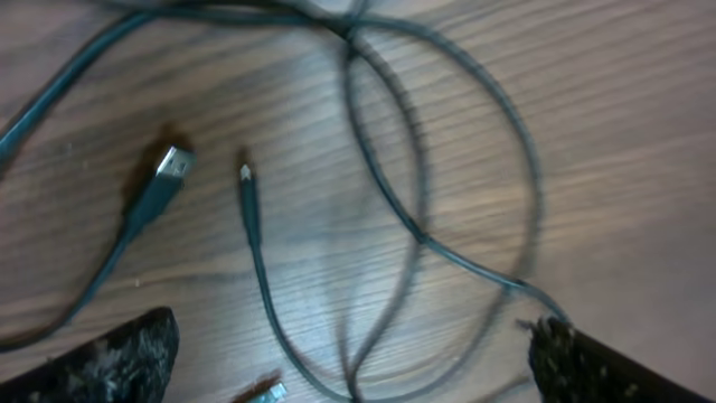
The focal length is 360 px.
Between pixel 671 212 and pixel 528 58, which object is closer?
pixel 528 58

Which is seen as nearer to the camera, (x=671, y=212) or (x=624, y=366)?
(x=624, y=366)

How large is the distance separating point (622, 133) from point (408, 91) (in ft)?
0.451

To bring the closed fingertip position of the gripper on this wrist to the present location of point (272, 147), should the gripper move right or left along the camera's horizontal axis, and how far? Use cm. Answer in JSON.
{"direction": "left", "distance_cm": 3.9}

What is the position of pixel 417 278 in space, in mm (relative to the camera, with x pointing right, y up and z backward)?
(34, -44, -212)

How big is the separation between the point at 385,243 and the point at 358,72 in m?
0.090

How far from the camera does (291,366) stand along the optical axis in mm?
212

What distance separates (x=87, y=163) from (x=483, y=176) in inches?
7.46

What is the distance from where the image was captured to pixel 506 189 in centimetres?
20.6

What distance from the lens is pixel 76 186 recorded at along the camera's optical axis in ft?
0.506

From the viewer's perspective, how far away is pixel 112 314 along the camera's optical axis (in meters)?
0.176

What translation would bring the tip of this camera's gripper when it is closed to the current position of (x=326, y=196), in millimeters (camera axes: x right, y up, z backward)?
(-16, 37, -87)

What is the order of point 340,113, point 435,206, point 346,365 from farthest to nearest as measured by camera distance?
point 346,365, point 435,206, point 340,113

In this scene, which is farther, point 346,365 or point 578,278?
point 578,278

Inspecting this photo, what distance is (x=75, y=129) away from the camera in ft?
0.483

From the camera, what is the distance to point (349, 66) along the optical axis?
0.165 metres

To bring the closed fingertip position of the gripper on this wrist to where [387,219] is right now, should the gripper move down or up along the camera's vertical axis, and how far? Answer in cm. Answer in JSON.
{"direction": "up", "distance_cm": 2.4}

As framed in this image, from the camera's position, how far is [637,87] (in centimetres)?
20.5

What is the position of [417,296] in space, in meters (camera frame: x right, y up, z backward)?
(0.035, -0.056, -0.217)

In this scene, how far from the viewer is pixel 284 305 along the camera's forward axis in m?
0.197

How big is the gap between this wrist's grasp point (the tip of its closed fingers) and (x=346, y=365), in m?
0.142

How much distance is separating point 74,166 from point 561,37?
23.5 centimetres

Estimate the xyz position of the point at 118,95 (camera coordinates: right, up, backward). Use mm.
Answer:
(-98, 43, -147)

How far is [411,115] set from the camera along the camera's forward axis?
179 millimetres

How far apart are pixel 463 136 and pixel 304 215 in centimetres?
9.2

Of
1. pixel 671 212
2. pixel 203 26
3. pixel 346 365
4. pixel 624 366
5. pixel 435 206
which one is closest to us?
pixel 624 366
